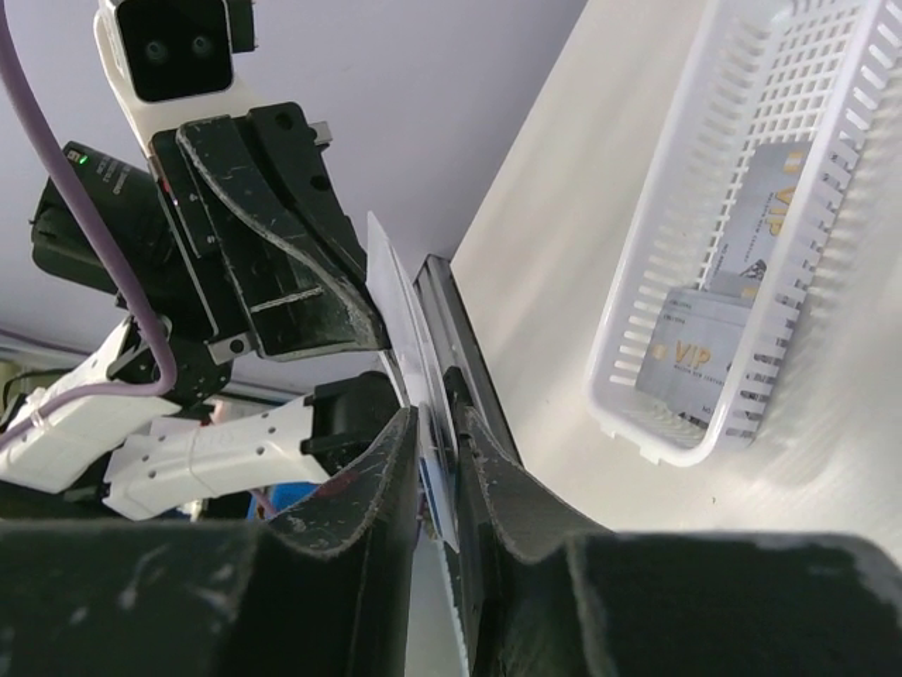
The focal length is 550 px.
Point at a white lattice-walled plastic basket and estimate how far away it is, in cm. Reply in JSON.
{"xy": [656, 240], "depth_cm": 33.6}
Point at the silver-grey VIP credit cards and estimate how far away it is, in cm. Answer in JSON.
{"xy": [705, 360], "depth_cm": 30.8}
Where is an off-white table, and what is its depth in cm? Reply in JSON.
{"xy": [564, 282], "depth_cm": 45.8}
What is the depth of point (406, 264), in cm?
76.3
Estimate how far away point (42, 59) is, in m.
0.522
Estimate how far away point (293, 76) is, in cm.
58.6
